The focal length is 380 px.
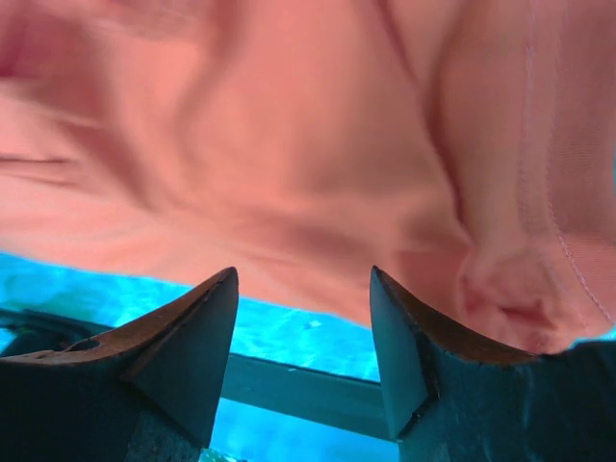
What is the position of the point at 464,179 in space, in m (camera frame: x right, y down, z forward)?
(0.053, -0.018, 0.134)

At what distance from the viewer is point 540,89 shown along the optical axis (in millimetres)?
105

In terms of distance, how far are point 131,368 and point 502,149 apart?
119 mm

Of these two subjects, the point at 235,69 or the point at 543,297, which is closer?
the point at 235,69

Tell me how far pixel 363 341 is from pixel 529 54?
0.624 feet

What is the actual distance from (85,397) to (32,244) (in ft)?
1.104

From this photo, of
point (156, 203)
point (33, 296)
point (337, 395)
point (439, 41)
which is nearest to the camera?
point (439, 41)

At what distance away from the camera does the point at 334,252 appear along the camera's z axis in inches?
7.42

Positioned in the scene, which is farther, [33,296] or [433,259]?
[33,296]

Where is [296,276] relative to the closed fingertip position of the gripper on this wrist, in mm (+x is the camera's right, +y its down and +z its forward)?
(-5, 8, 66)

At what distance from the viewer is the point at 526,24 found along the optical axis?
3.75 inches

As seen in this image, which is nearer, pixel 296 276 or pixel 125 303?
pixel 296 276

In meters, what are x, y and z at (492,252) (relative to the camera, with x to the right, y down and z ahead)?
(0.072, 0.010, 0.154)

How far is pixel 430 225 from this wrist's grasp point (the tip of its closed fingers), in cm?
5.6

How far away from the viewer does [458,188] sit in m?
0.137

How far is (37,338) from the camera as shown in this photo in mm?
476

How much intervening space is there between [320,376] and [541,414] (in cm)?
28.9

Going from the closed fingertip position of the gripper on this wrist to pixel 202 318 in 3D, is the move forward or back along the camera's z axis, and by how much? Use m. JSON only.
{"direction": "back", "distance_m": 0.046}

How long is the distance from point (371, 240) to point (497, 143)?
70 millimetres

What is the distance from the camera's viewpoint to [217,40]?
0.127 m

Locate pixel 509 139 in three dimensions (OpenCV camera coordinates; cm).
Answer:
(6.1, -2.8, 11.8)

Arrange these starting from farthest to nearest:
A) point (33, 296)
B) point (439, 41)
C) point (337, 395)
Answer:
point (33, 296)
point (337, 395)
point (439, 41)

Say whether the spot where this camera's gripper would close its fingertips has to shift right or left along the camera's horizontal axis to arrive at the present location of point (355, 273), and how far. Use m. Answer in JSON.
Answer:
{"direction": "right", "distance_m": 0.026}

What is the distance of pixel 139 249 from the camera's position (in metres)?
0.257

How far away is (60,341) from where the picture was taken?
47.6 cm

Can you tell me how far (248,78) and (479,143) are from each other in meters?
0.082

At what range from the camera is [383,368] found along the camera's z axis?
0.382 ft
